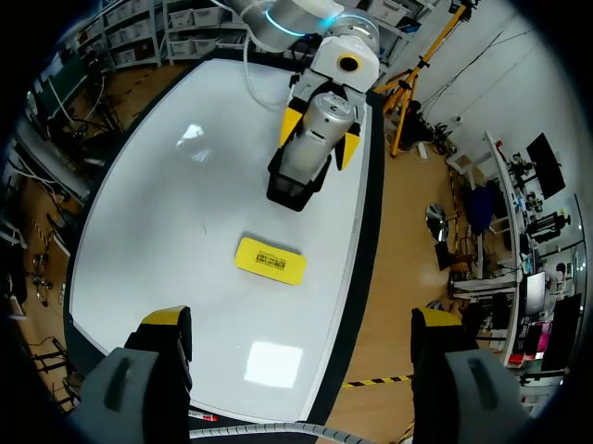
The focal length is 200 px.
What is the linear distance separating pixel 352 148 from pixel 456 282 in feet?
6.23

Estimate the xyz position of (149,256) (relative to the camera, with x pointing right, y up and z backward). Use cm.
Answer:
(-27.0, -5.4, -26.8)

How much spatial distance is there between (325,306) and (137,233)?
375 millimetres

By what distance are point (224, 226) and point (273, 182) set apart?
113 mm

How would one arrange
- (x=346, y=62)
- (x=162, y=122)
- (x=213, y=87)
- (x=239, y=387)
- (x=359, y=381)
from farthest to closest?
(x=359, y=381), (x=213, y=87), (x=162, y=122), (x=239, y=387), (x=346, y=62)

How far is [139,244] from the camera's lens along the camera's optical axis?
0.877 ft

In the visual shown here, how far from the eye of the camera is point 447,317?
0.06 m

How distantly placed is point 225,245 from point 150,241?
149 mm

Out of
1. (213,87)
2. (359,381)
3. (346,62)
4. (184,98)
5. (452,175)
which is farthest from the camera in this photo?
(452,175)

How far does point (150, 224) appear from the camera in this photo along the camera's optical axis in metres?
0.28

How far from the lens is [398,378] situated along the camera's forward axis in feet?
3.43

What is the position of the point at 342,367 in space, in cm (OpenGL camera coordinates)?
(7.9, -27.2, -29.8)

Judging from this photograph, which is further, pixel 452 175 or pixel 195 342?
pixel 452 175

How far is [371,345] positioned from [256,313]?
1174 mm

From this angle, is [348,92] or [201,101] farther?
[201,101]

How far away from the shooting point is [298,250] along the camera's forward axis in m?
0.34

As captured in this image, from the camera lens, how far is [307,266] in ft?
1.09

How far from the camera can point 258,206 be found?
0.34m

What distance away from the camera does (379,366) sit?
1.05 meters

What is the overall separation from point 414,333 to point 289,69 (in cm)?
69.9

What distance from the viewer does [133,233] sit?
26.8cm

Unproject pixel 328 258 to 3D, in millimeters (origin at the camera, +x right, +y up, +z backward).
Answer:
(49, -58, -346)

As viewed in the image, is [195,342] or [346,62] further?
[195,342]
